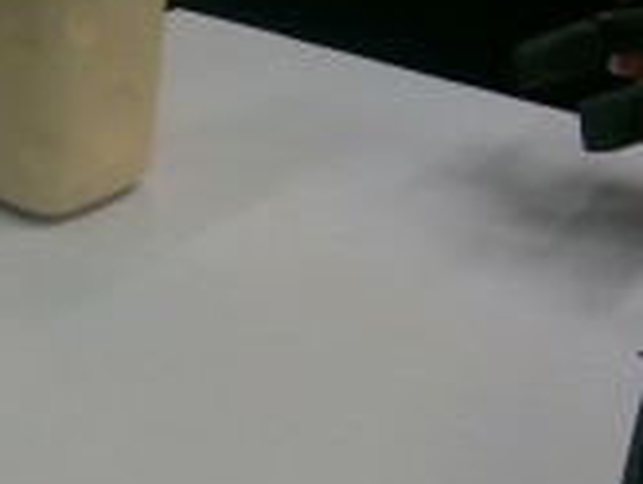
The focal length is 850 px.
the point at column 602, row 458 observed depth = 11.7 inches
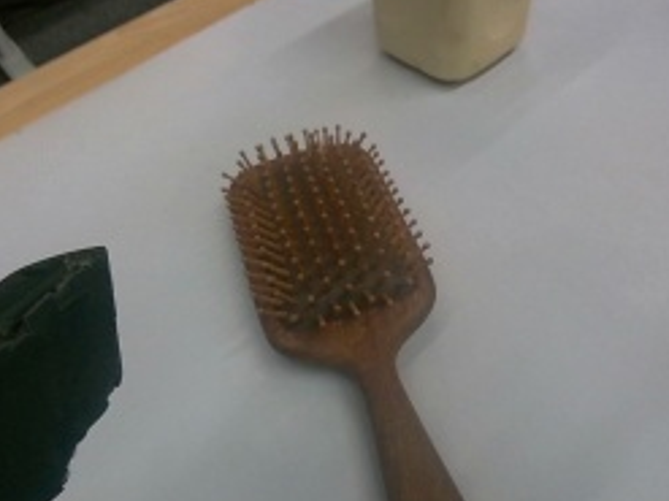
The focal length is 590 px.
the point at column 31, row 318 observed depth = 2.8 inches
